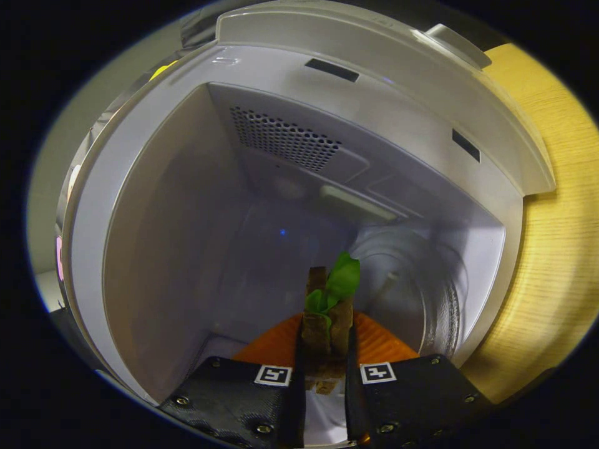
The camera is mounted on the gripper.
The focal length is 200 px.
Camera-to-perforated vent panel at (285, 140) range? 10.0 cm.
Compute the depth of the spot at (271, 312) in camera coordinates. 28.0 cm from the camera.
If I'm looking through this camera, how far away is the spot at (437, 244)? Roughly 11.9 cm.
Depth of the spot at (357, 100) from the viewer? Looks like 6.4 cm.
whats closer to the camera the spot at (436, 319) or the spot at (466, 193) The spot at (466, 193), it seems.
